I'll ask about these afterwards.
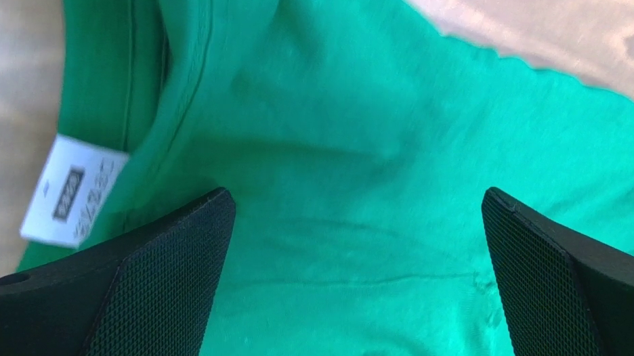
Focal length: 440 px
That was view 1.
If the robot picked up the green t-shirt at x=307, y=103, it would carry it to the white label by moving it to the left in the frame.
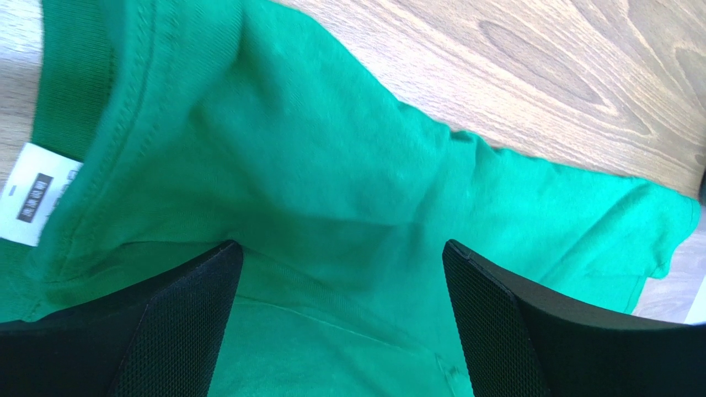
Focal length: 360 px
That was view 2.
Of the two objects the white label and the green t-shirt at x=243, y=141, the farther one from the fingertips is the white label.
